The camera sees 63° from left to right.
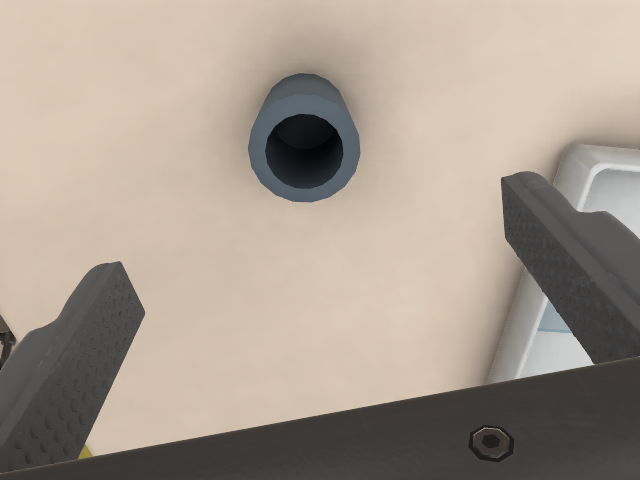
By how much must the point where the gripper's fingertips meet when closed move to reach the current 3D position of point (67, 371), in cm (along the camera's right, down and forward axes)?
(-5.4, 2.7, -3.6)

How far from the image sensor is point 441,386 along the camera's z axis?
391 millimetres

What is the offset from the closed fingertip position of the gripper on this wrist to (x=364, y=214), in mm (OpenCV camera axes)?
(30, -18, 169)

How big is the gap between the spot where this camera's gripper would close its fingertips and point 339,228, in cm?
17.4

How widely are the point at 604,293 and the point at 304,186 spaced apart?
0.556 feet

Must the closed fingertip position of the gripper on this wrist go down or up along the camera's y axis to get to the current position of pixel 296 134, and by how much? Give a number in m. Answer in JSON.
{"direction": "up", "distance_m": 0.062}

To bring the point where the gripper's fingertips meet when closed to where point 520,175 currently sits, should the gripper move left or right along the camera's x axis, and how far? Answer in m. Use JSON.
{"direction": "right", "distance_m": 0.056}

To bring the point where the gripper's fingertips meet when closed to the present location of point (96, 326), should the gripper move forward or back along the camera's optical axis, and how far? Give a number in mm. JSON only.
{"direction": "back", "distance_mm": 21}

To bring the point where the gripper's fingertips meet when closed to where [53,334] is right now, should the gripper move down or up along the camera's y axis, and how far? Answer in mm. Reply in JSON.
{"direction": "down", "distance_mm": 20}

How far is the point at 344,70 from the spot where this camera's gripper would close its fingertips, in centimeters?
15.9

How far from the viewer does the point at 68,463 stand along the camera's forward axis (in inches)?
2.69

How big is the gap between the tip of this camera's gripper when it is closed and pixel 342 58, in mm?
160

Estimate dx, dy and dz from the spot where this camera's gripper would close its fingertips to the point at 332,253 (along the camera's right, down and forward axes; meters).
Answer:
(0.010, 0.006, 0.181)

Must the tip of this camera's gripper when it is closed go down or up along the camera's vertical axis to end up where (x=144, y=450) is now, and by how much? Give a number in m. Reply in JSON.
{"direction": "down", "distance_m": 0.025}

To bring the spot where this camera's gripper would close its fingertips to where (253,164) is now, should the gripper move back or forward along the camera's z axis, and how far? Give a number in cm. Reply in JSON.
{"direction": "forward", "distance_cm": 8.8}

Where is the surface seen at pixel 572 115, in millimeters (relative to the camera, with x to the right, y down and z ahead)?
(144, -71, 295)

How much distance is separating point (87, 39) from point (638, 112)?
12.01 inches

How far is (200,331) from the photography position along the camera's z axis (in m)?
0.361

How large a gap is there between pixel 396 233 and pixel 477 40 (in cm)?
12.0

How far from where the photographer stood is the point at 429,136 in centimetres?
29.9
